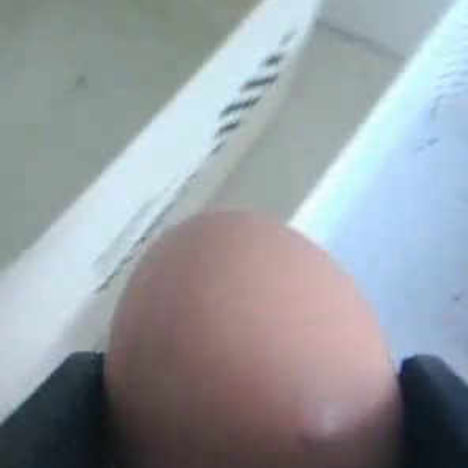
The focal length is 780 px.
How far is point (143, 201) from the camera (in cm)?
23.7
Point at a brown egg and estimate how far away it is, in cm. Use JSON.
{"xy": [250, 381], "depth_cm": 9.6}
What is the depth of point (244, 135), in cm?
32.3
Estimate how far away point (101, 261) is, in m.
0.238
